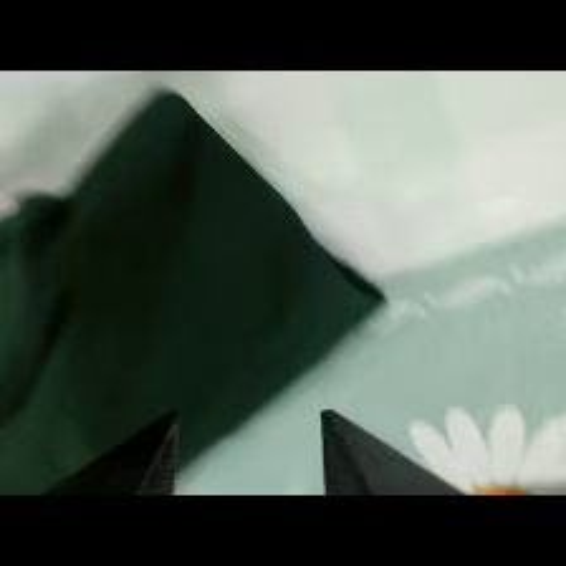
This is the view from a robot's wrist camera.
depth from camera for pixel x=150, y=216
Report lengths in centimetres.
29.8 centimetres
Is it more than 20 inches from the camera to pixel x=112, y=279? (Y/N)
N
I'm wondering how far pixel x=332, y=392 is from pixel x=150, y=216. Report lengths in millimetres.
129 millimetres
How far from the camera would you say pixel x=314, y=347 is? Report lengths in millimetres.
285 millimetres
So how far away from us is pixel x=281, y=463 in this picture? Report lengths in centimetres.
31.1 centimetres
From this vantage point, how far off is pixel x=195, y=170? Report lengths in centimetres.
28.2 centimetres
